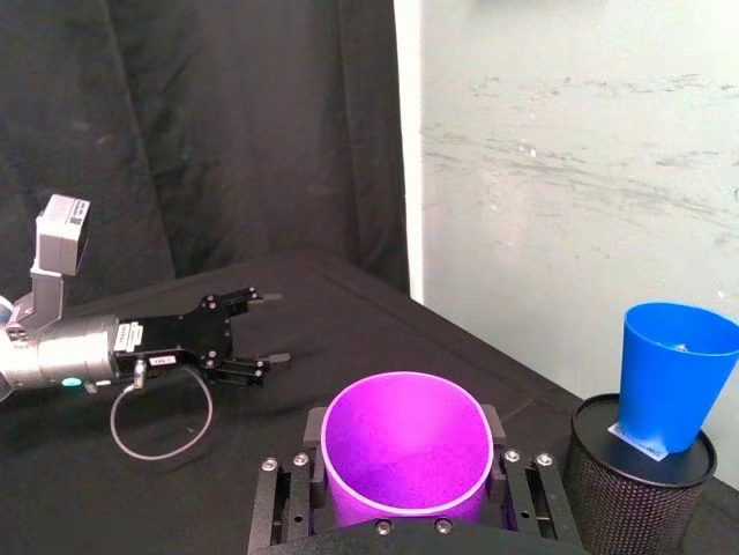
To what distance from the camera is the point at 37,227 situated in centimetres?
29.3

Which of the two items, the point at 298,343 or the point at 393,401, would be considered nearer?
the point at 393,401

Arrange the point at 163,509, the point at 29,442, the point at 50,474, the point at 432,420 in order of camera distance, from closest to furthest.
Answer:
the point at 432,420
the point at 163,509
the point at 50,474
the point at 29,442

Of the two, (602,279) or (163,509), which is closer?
(163,509)

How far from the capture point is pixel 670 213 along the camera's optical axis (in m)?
0.597

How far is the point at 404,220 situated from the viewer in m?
1.075

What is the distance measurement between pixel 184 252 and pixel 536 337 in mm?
680

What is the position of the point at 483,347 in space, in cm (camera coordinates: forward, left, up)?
(57.4, -14.5, -8.7)

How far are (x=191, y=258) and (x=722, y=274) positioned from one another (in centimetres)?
82.2

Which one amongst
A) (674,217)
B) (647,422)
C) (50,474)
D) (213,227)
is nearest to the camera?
(647,422)

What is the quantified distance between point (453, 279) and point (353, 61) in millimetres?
509

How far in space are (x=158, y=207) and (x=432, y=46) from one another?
1.993 feet

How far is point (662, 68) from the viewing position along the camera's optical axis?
1.837ft

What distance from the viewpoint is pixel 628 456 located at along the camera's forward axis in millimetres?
288

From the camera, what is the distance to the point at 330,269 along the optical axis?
824 millimetres

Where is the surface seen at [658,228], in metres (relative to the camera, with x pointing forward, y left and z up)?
(0.616, -0.396, 0.068)

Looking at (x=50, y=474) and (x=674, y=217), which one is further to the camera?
(x=674, y=217)

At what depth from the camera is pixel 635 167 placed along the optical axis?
0.622 meters

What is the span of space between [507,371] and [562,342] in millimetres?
350

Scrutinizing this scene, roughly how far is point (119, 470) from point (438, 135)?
32.23 inches

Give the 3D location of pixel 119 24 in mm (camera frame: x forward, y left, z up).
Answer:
(663, 367, 373)

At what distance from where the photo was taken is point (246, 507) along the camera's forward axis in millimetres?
380

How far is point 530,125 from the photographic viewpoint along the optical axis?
29.64 inches
